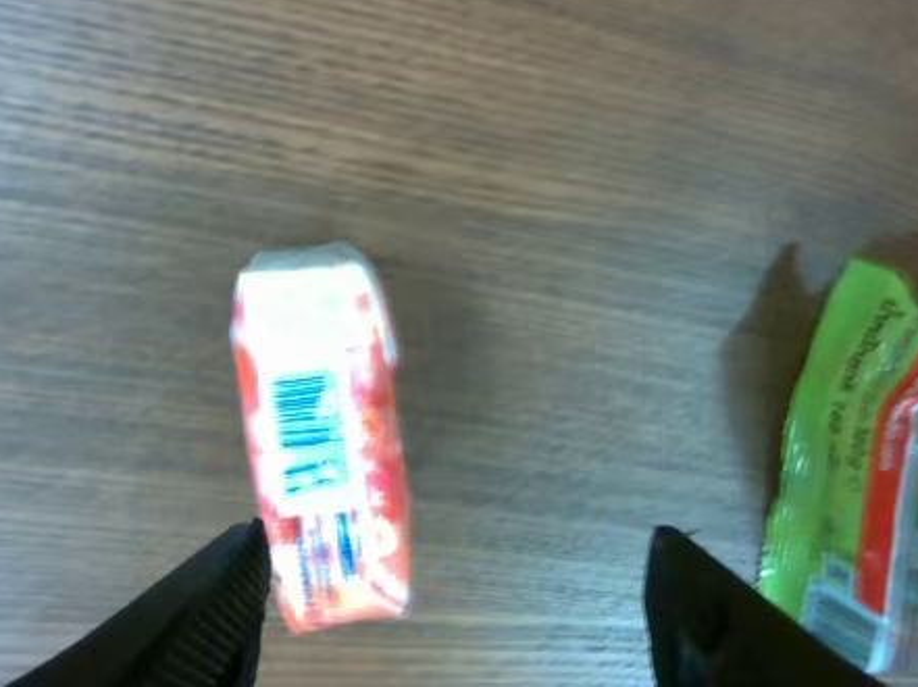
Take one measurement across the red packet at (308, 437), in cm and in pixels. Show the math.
Physical size ≈ 2.8 cm
Edges: (248, 447), (396, 425)
Apparent size = √((396 - 248)² + (447 - 425)²) = 150 px
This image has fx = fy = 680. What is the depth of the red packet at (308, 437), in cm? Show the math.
Distance = focal length × physical size / apparent size = 680 × 2.8 / 150 = 12.7 cm
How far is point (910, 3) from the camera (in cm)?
19.2
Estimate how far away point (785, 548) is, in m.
0.209
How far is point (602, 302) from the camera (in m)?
0.189
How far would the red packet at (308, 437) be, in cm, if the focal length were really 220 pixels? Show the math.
Distance = focal length × physical size / apparent size = 220 × 2.8 / 150 = 4.1 cm
